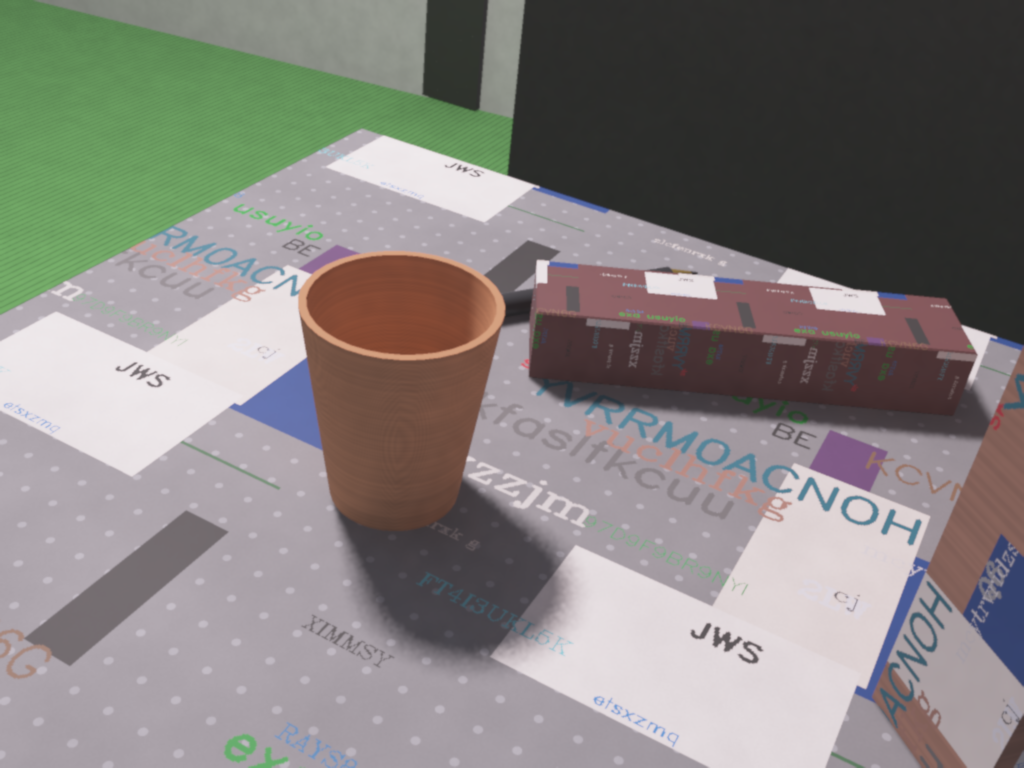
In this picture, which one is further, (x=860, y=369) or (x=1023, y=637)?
(x=860, y=369)

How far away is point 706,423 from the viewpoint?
0.514 m

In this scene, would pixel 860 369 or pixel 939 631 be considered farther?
pixel 860 369

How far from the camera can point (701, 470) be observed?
1.592ft

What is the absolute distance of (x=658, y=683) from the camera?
15.25 inches

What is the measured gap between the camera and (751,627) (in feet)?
1.354

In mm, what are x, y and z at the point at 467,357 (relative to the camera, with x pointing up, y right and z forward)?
(9, -15, 387)

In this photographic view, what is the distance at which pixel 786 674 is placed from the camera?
1.299 ft

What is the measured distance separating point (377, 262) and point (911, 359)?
10.04 inches

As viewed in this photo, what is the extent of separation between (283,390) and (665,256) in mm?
248

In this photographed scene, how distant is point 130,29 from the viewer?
352.7 centimetres

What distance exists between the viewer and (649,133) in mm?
917

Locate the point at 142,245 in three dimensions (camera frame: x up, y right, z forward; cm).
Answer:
(7.4, -19.7, 59.6)

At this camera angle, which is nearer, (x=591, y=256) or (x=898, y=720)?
(x=898, y=720)

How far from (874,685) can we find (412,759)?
0.166 meters

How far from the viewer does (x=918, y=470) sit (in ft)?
1.641

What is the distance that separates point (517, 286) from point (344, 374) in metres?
0.226

